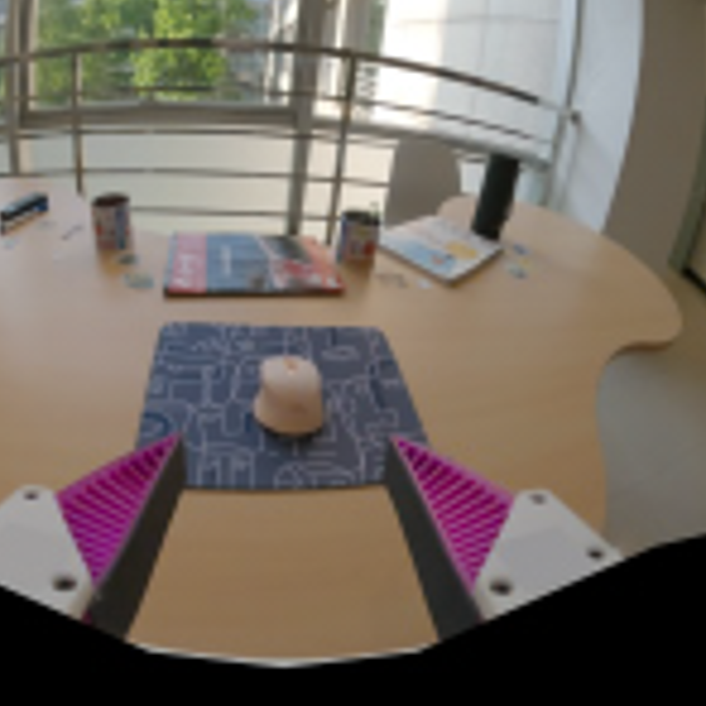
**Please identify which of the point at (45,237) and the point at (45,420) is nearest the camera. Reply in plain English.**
The point at (45,420), it seems.

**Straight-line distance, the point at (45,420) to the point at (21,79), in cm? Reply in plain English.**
Best guess: 211.4 cm.

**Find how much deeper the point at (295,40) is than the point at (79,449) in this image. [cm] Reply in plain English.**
Estimated 119.4 cm.

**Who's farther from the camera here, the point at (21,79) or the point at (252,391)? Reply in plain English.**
The point at (21,79) is deeper.

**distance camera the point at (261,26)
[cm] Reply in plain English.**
Looks like 146.8 cm.

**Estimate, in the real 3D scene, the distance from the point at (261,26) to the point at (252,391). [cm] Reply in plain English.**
Best guess: 185.0 cm.

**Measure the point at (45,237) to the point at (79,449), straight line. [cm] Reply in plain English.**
Around 53.5 cm, point to point.

